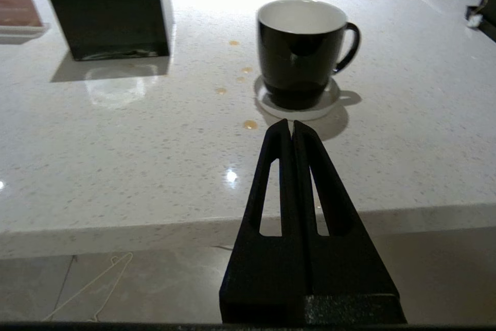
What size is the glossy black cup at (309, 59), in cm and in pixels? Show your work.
Real size ≈ 12.1 cm
Edge pixels: (308, 0), (310, 106)
Size in pixels = sqrt((310 - 308)^2 + (106 - 0)^2) = 106 px
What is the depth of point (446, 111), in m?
0.394
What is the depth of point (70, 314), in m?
1.054
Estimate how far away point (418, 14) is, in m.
0.621
